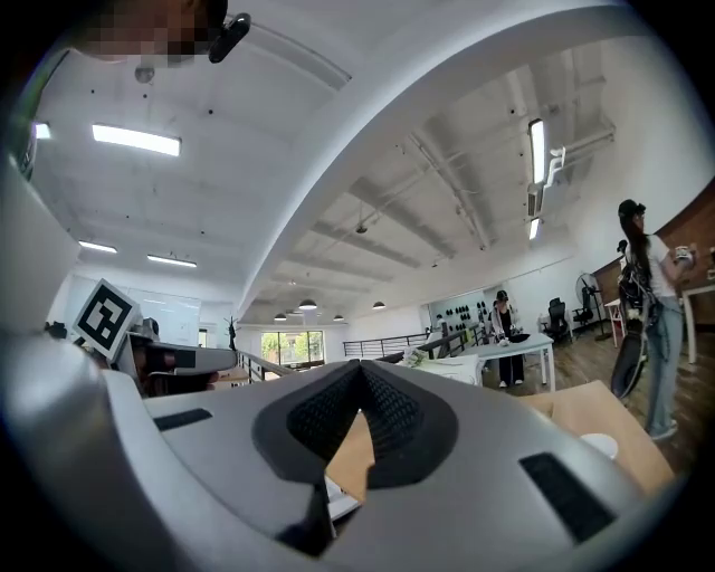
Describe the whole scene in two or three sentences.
This is a wide, fisheye view of a bright indoor workspace with white walls, a high white ceiling and a wooden floor. Grey gripper parts with black textured fingers fill the foreground, and people are standing near white tables on the right. Railings and windows with greenery outside can be seen in the background.
Looking at this photo, what's the depth of the surface at [265, 301]?
24.7 ft.
Report the point-to-point distance between the surface at [315, 346] and the point seen at [440, 369].
27.2 ft.
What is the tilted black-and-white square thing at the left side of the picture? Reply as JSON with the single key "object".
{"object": "square fiducial marker"}
